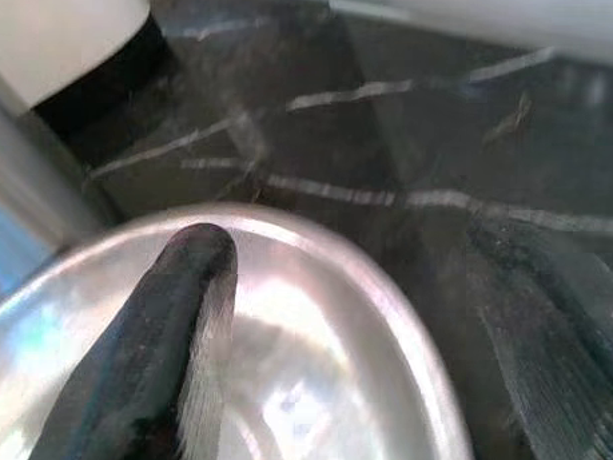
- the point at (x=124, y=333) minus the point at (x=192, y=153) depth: -8.4 inches
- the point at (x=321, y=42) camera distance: 12.2 inches
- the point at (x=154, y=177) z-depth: 11.1 inches
